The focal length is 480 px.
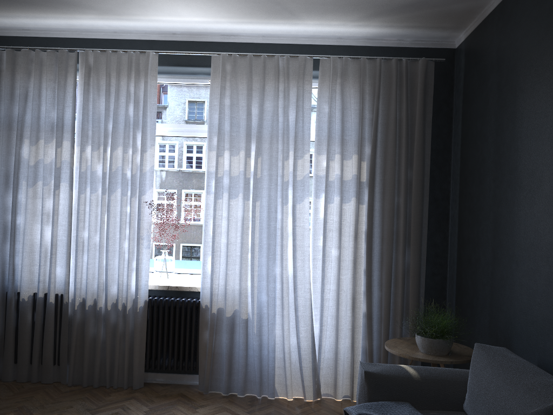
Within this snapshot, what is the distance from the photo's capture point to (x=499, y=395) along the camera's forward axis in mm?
2165

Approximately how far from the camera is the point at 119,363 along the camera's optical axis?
155 inches

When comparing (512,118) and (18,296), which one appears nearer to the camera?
(512,118)

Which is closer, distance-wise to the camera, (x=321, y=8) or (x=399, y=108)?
(x=321, y=8)

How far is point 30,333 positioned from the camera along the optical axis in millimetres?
3994

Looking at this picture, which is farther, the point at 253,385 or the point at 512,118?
the point at 253,385

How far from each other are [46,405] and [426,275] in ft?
10.3

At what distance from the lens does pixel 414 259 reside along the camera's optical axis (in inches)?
151

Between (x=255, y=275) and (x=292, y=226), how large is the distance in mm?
495

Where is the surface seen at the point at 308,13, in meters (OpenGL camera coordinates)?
(0.24, 1.52, -3.62)

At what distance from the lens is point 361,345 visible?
3.85m

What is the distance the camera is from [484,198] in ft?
11.0

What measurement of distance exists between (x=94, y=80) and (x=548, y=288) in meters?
3.58

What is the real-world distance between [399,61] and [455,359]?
2348 millimetres

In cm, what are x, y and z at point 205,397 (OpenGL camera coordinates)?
(-56, -145, -380)

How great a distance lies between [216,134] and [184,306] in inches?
56.8

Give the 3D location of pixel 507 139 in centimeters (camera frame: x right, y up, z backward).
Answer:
(146, 48, -303)

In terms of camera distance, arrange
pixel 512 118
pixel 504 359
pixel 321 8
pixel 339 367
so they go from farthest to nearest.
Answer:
1. pixel 339 367
2. pixel 321 8
3. pixel 512 118
4. pixel 504 359

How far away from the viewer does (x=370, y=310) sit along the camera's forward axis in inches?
151

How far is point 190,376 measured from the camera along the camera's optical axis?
4.09m

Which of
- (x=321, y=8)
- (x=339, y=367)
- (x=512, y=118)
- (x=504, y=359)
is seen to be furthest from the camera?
(x=339, y=367)

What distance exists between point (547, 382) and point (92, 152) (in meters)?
3.50

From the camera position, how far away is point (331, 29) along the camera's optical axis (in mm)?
3916
